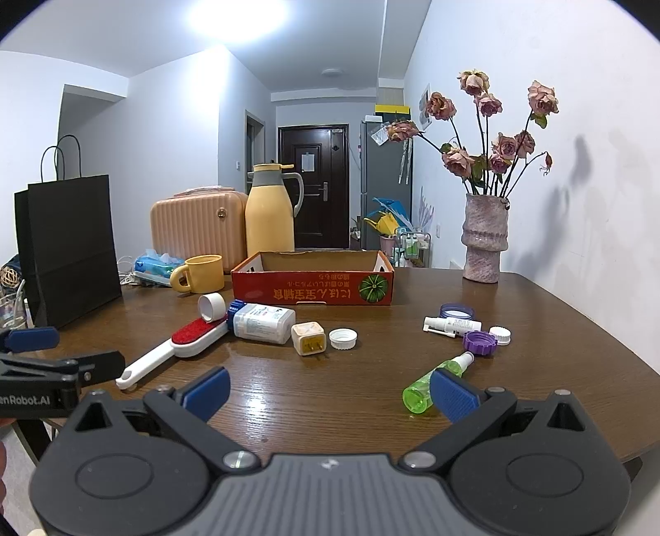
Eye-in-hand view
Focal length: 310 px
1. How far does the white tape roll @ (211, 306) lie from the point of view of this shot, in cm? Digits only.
45.1
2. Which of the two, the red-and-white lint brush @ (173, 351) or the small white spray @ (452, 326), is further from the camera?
small white spray
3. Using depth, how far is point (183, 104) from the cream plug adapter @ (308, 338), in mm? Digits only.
3402
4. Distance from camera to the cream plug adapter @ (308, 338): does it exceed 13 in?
yes
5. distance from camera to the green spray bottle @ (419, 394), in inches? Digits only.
11.9
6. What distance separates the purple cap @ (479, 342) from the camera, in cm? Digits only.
41.6
